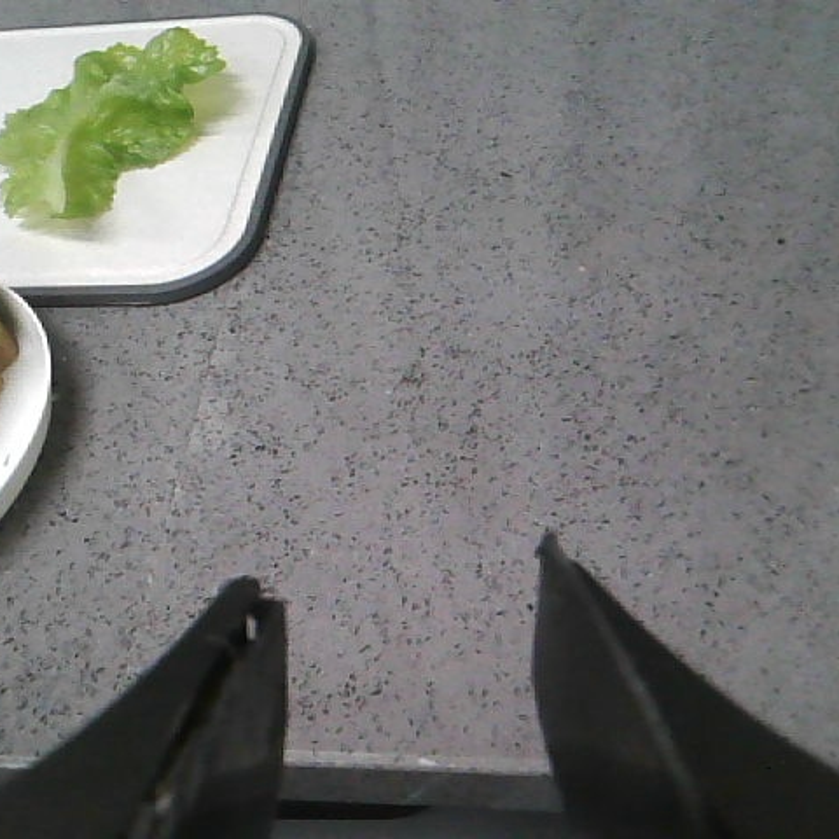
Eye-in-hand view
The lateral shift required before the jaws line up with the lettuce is 14 centimeters left.
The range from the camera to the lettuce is 45 centimeters.
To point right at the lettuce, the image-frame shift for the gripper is up.
